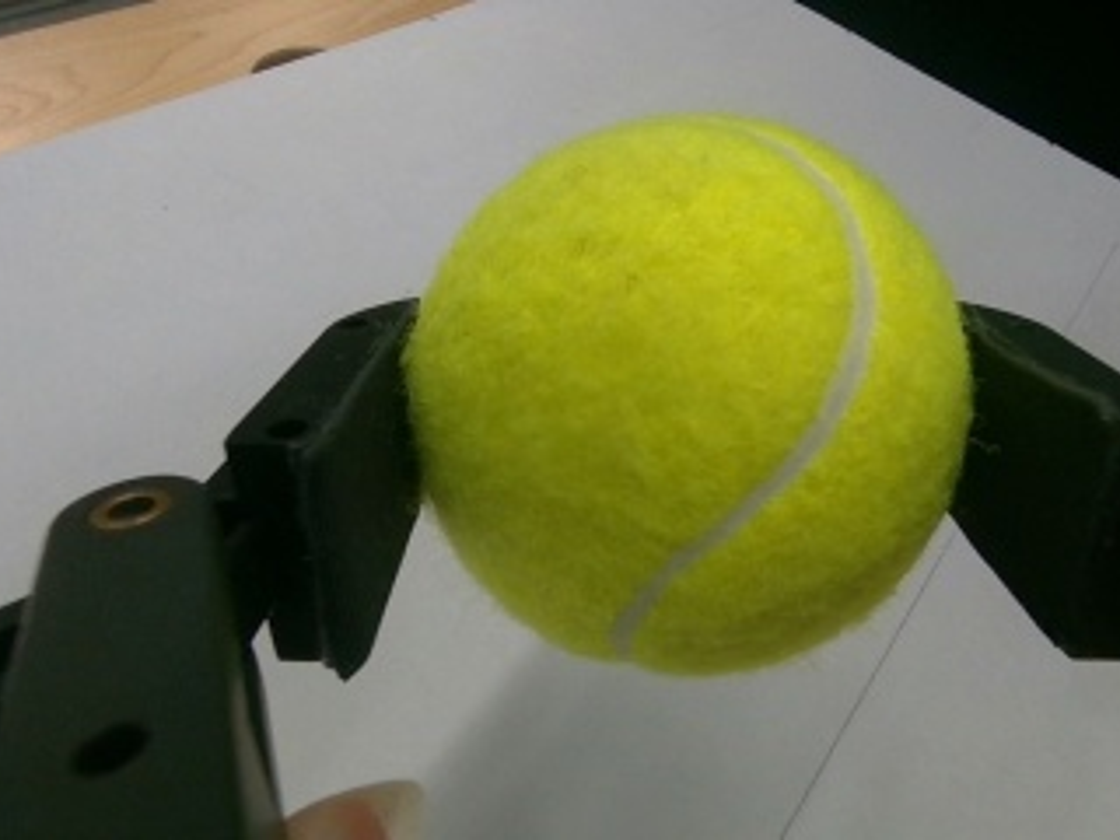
Side to side, the width of the fuzzy yellow tennis ball located at <687, 362> is about 65mm.
In camera coordinates, the fuzzy yellow tennis ball located at <687, 362> has a depth of 75mm.
